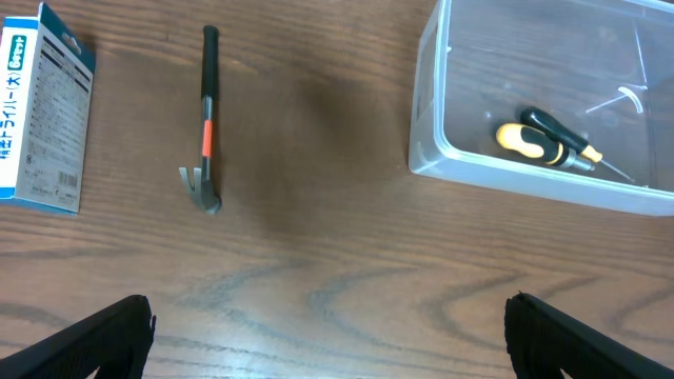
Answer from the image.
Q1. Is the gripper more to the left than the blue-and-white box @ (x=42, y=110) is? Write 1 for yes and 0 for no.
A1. 0

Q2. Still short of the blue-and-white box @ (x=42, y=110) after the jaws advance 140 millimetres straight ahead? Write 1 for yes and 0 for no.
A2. 1

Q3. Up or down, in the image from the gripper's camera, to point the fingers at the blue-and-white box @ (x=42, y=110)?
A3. up

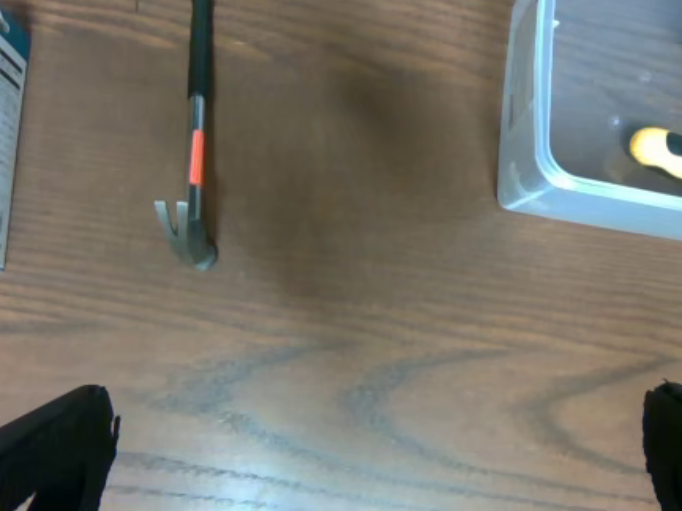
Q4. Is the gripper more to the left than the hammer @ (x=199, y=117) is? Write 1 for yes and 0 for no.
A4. 0

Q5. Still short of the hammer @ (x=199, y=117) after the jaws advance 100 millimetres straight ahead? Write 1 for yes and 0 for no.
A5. 1

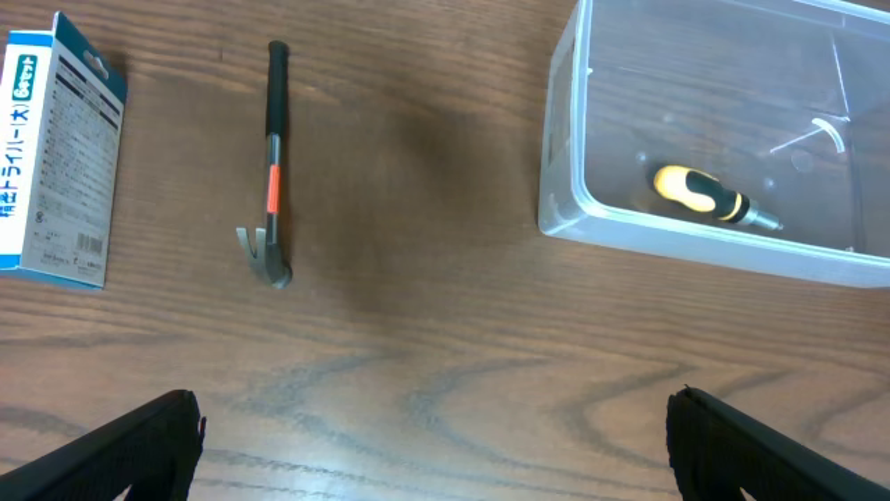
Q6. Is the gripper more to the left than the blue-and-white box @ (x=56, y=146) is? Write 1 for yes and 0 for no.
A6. 0

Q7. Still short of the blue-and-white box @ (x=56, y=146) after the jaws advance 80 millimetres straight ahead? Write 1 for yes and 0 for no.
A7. 1

